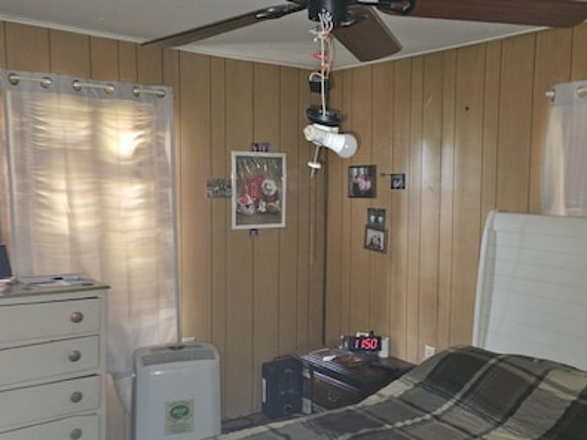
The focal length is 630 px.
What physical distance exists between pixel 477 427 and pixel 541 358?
587 millimetres

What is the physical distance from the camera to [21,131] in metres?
3.13

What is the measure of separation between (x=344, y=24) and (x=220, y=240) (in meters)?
2.45

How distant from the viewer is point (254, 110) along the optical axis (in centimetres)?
391

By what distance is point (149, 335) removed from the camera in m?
3.55

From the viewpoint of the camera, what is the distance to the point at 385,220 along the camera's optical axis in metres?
3.71

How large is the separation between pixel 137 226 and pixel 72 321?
71 cm

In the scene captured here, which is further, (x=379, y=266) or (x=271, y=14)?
(x=379, y=266)

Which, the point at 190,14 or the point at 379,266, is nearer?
the point at 190,14

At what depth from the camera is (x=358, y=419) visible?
211cm

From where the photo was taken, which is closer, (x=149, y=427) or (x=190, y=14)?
(x=190, y=14)

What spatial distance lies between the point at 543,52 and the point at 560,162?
52 centimetres

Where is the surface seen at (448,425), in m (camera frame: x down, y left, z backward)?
(0.68, -0.51, -2.04)

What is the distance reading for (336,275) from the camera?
4160mm

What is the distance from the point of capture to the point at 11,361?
2.80 m

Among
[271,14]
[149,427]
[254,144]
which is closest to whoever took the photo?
[271,14]

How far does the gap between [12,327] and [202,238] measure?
1.24 m

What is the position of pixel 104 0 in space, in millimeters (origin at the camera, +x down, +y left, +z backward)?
(-906, 774, -2676)

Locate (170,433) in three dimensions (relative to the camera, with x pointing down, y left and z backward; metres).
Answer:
(1.11, 0.63, -3.33)

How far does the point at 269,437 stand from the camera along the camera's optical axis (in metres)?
1.97

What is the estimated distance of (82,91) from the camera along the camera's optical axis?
3281 mm

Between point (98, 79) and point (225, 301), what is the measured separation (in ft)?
4.80

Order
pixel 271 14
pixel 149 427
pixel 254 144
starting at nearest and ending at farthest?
1. pixel 271 14
2. pixel 149 427
3. pixel 254 144
